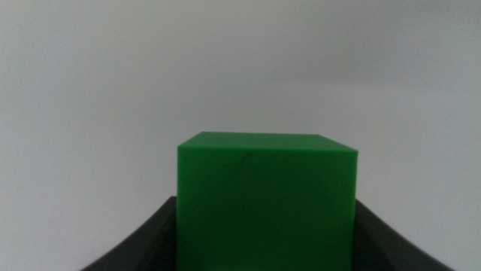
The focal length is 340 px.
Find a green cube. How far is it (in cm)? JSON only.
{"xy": [266, 184], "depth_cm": 10.5}
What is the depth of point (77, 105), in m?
0.222
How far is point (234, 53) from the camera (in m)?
0.233
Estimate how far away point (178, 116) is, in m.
0.230
